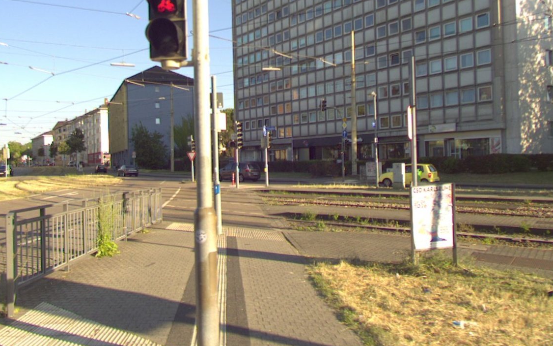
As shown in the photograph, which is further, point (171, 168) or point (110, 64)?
point (171, 168)

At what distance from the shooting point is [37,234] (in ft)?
34.7

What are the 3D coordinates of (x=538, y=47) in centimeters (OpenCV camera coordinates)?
(2127, -1006, 4199)

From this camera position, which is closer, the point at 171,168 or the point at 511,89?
the point at 511,89

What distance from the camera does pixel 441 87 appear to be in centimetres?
4439

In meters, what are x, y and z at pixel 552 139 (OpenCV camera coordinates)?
(22.88, -2.79, 43.24)

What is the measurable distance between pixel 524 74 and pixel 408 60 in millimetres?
38113

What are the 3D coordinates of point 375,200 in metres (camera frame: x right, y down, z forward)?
(3.88, 1.04, 19.95)

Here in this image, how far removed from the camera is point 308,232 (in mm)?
11016

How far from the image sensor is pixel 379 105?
49707 millimetres

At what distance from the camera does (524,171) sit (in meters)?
34.7

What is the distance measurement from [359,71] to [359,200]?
110 feet

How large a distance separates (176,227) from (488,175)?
2827 cm

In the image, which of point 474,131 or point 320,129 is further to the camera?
point 320,129

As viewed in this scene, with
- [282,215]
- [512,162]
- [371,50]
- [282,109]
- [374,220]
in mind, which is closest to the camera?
[374,220]

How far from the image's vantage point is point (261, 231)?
1144cm

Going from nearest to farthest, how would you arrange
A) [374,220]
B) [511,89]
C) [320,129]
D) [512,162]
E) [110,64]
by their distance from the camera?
1. [374,220]
2. [110,64]
3. [512,162]
4. [511,89]
5. [320,129]

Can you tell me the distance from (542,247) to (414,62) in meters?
4.05

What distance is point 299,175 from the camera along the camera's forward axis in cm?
4548

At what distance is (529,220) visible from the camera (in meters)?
12.3

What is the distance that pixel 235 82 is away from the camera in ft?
226

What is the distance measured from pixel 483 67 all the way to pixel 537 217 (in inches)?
1259

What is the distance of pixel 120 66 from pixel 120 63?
0.77ft
